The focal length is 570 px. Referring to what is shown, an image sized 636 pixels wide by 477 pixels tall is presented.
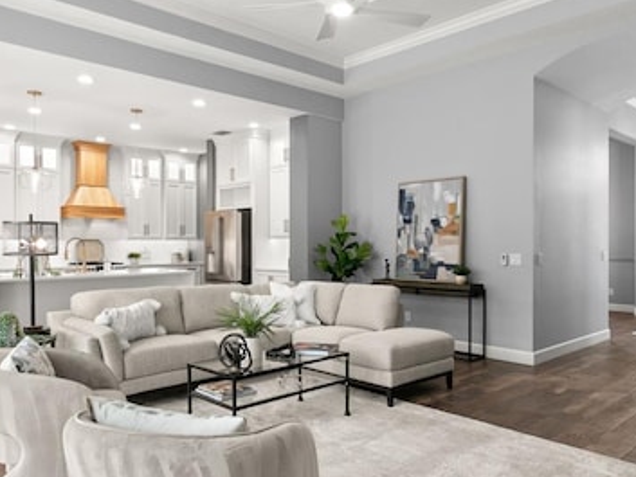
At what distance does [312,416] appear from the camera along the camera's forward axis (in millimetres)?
4091

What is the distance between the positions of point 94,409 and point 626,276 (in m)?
10.2

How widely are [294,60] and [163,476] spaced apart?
18.5ft

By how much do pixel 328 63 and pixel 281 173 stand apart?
178 centimetres

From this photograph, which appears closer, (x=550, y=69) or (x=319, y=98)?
(x=550, y=69)

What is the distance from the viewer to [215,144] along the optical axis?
9373mm

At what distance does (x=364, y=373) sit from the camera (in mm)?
4533

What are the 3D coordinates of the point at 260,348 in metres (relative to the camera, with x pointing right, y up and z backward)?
(-0.42, -0.80, -4.15)

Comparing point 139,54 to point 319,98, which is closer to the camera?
point 139,54

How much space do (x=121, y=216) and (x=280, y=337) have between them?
5.62m

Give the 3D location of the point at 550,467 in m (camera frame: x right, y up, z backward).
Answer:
(1.28, -1.26, -3.21)

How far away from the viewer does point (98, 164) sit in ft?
31.4

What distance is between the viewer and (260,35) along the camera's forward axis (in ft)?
19.8

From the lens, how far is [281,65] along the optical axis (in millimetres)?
6368

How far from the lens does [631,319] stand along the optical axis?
9132 mm

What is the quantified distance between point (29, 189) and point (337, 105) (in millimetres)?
5099

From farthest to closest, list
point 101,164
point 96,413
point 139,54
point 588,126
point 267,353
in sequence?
point 101,164
point 588,126
point 139,54
point 267,353
point 96,413

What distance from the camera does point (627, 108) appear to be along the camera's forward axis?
881 centimetres

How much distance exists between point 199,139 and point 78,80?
3.86 metres

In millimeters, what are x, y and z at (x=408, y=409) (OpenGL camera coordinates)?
(661, -1261, -4250)

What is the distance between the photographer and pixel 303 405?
4343 mm

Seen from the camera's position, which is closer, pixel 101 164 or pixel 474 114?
pixel 474 114

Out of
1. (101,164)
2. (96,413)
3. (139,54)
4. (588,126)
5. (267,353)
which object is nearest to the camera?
(96,413)
